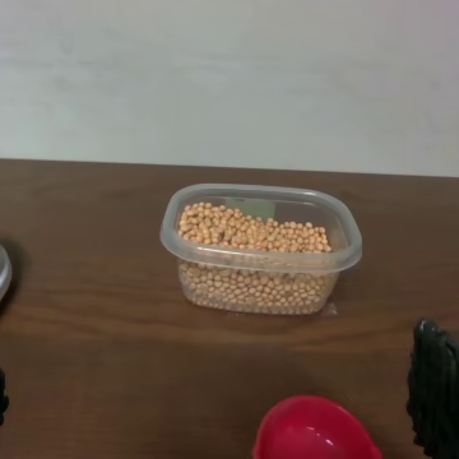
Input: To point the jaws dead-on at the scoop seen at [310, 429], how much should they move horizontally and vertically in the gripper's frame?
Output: Right 6.8 centimetres, then down 13.8 centimetres.
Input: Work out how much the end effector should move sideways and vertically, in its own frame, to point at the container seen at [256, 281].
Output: Right 4.8 centimetres, then down 10.3 centimetres.
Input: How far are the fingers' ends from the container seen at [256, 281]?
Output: 23.8 centimetres.
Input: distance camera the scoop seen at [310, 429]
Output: 24.2 centimetres.
